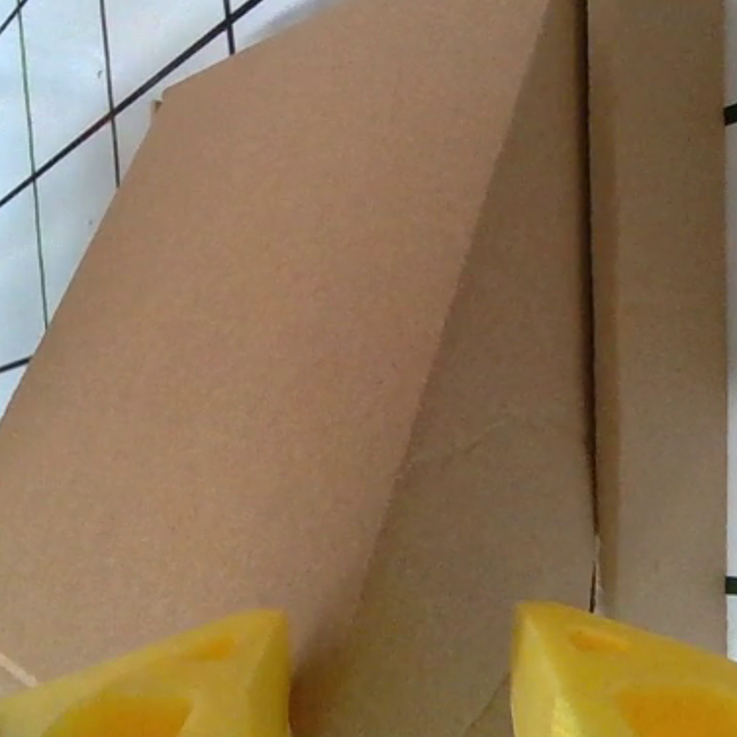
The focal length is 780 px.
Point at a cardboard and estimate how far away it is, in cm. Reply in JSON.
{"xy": [300, 400], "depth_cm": 12.1}
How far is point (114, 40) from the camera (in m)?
0.36
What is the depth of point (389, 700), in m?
0.10
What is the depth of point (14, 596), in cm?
15.6
